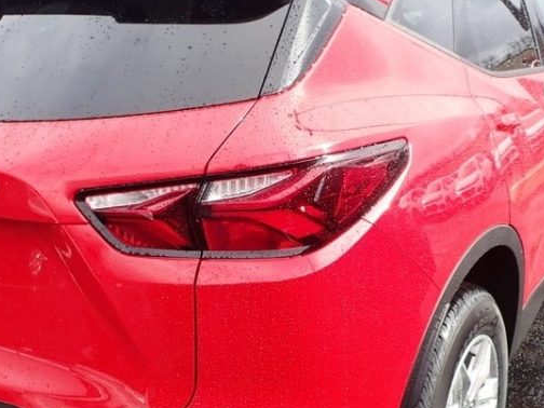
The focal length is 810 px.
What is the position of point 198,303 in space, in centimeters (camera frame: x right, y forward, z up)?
(-14, 156, -19)

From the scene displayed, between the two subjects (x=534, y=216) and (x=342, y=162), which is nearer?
(x=342, y=162)

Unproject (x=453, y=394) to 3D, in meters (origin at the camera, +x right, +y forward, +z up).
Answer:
(0.49, 2.16, -0.51)

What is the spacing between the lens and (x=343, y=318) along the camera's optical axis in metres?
1.64

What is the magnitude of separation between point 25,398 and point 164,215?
522 mm

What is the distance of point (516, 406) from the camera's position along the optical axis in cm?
321

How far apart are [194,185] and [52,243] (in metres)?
0.32

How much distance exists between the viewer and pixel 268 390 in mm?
1595

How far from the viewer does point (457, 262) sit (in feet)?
6.61

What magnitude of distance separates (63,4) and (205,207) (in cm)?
77

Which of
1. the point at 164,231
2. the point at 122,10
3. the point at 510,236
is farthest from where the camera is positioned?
the point at 510,236

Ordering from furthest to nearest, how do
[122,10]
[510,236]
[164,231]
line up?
[510,236] → [122,10] → [164,231]

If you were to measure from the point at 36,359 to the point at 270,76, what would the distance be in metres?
0.78

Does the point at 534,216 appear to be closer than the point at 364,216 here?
No

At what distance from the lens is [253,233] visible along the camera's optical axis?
158 centimetres

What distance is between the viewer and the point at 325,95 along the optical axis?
68.5 inches

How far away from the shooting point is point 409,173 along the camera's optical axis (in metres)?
1.83

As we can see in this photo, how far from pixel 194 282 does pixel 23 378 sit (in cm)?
47

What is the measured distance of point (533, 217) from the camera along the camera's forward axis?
8.72ft

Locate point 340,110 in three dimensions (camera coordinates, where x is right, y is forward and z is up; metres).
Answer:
(0.15, 1.74, 0.20)

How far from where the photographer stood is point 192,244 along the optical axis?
1575 mm

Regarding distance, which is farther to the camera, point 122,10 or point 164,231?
point 122,10

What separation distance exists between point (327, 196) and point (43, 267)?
60 centimetres
